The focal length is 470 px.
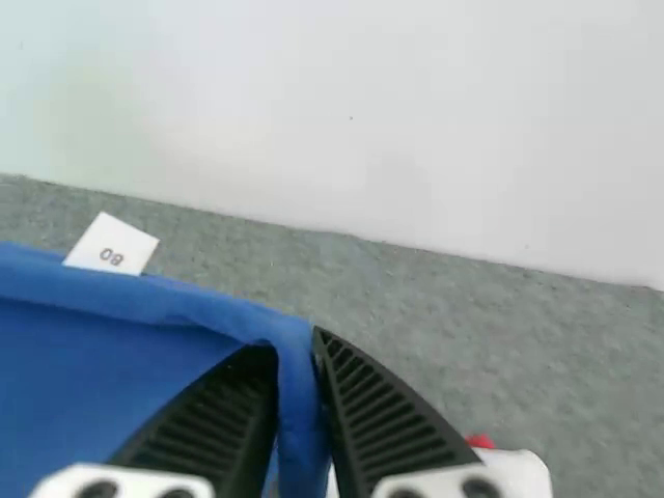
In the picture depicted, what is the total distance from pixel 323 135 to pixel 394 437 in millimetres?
371

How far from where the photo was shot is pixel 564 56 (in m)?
0.379

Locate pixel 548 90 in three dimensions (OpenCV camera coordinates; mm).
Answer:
(175, -135, 399)

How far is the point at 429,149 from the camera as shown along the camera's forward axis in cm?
44.1

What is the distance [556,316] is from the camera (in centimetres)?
45.5

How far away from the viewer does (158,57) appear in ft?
1.245

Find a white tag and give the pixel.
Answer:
(109, 253)

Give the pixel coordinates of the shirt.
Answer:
(125, 353)

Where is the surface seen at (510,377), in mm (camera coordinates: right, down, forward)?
(142, 107, 394)

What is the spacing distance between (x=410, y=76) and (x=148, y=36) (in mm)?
211

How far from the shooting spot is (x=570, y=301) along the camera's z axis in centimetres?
47.4

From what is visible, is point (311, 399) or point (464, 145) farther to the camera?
point (464, 145)

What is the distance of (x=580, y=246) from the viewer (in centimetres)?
52.2

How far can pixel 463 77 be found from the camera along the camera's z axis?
0.392 metres

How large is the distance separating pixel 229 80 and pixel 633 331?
0.448 m

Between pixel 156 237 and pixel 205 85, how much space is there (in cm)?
13.8

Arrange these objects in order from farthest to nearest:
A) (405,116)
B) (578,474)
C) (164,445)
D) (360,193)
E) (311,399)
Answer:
(360,193)
(405,116)
(578,474)
(311,399)
(164,445)

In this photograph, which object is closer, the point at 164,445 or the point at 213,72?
the point at 164,445

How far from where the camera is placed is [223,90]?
0.399 m
